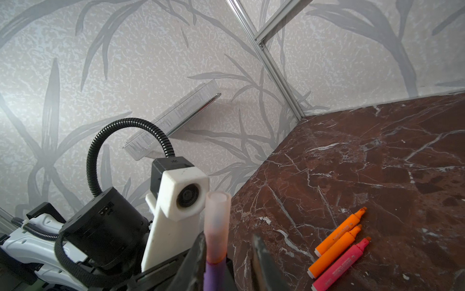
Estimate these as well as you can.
In an unaltered print of this photo, which half, left or right, should you tell a friend to check for the pink pen near (354, 253)?
Answer: Right.
Suppose the translucent pinkish pen cap near (210, 227) and the orange pen near (341, 245) swapped spots. In the image, which side of the translucent pinkish pen cap near (210, 227) would the orange pen near (341, 245) then be on: right or left?
Answer: Left.
If you subtract the horizontal image position of the translucent pinkish pen cap near (210, 227) from that of the orange pen near (341, 245), measured from the left edge, is the result positive?
Answer: Yes.
If a depth image from this camera shows near things brighter, would the orange pen near (341, 245) appear brighter than the translucent pinkish pen cap near (210, 227)?
Answer: No.
